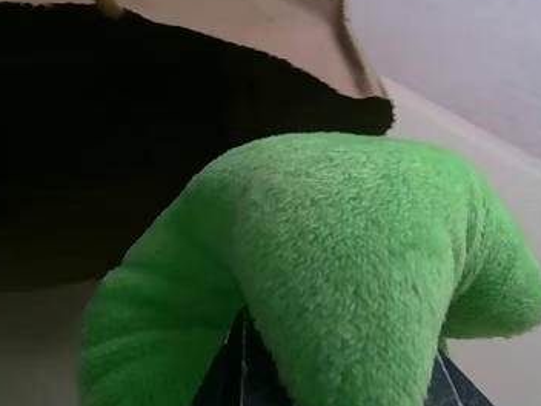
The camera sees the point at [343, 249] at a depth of seven centimetres.
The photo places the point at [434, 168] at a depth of eight centimetres.
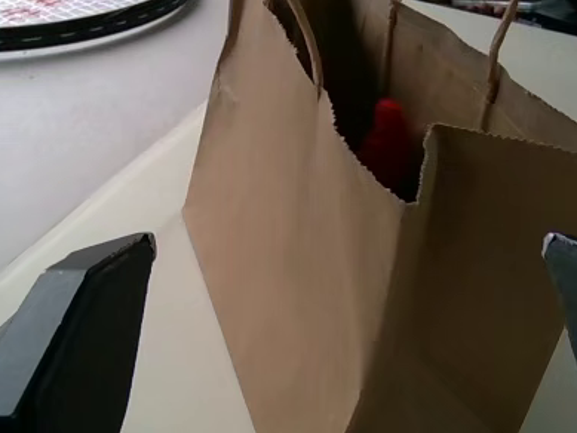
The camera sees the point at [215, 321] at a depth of twenty-nine centimetres.
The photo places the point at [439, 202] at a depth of fourteen centimetres.
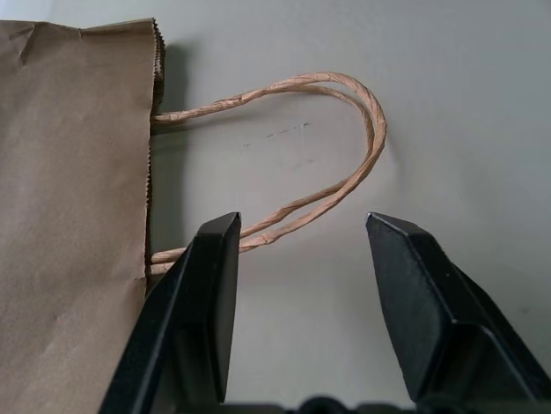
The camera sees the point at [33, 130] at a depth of sixteen centimetres.
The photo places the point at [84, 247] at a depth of thirteen centimetres.
